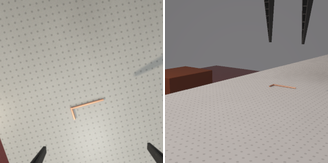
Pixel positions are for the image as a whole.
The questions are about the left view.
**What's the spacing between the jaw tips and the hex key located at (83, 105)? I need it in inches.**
4.0 in.

